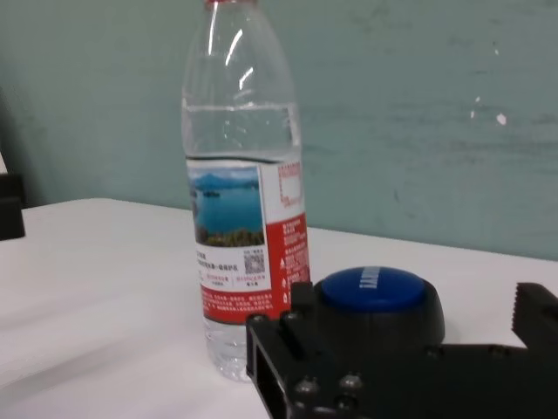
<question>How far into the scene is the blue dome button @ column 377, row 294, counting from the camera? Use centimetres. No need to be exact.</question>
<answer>31cm</answer>
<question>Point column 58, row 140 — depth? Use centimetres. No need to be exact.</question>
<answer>103cm</answer>
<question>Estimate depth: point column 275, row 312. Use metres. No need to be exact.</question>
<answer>0.28m</answer>
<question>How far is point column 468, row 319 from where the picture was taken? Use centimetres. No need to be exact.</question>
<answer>36cm</answer>
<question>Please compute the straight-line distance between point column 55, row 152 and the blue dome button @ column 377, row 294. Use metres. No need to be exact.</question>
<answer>0.92m</answer>
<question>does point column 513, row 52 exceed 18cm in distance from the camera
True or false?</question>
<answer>true</answer>
